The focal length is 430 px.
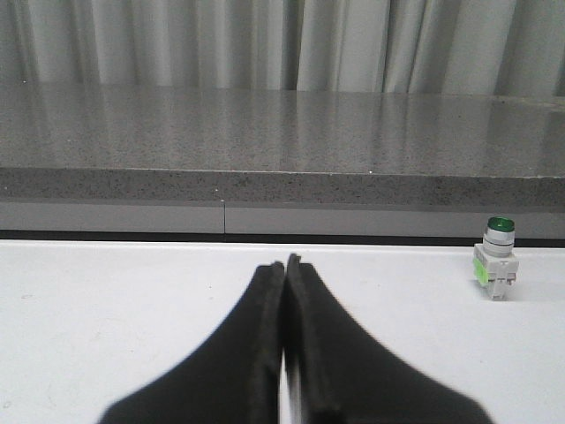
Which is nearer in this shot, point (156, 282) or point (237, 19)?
point (156, 282)

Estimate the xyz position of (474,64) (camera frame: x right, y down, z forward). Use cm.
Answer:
(48.7, -32.7, 111.1)

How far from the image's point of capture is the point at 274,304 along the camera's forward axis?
99 millimetres

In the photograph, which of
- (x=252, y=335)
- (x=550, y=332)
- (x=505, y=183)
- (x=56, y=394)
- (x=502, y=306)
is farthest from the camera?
(x=505, y=183)

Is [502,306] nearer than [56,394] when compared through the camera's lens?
No

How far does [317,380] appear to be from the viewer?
0.066m

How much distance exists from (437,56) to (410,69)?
0.269 feet

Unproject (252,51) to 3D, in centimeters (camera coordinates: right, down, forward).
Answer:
(-7.5, -34.8, 107.6)

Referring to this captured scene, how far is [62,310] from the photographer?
413 mm

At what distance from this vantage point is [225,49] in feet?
3.423

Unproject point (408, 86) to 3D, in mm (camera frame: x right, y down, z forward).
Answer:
(315, -268, 1095)

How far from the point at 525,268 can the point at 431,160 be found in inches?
6.57

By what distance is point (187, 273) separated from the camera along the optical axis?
1.567 ft

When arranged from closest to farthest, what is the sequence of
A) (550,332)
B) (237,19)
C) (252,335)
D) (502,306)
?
(252,335) → (550,332) → (502,306) → (237,19)

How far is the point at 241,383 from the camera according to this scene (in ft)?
0.211

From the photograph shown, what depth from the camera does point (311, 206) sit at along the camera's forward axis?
1.733 feet

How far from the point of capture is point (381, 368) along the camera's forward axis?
6.8 cm

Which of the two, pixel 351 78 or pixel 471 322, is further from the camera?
pixel 351 78

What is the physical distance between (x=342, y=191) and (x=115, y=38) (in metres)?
0.803

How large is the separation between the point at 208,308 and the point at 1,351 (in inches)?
6.84

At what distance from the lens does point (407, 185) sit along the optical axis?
1.674 ft

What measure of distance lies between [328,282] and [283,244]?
0.319 ft
